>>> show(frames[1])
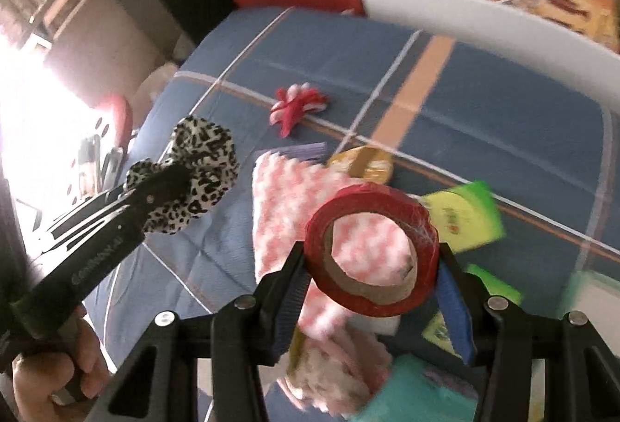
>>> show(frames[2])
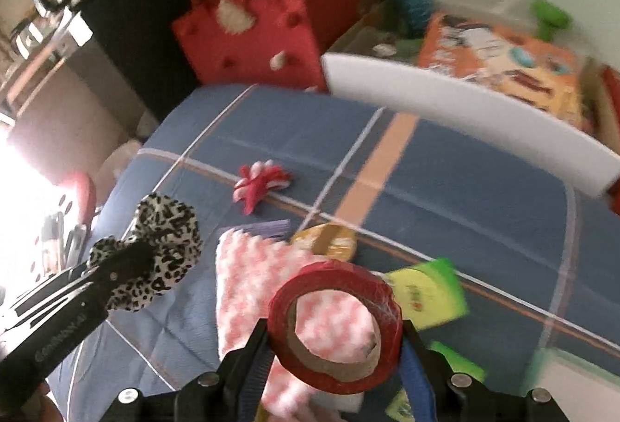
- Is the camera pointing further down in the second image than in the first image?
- No.
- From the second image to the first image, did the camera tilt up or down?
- Down.
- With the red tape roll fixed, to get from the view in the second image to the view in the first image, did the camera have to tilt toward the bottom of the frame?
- Yes.
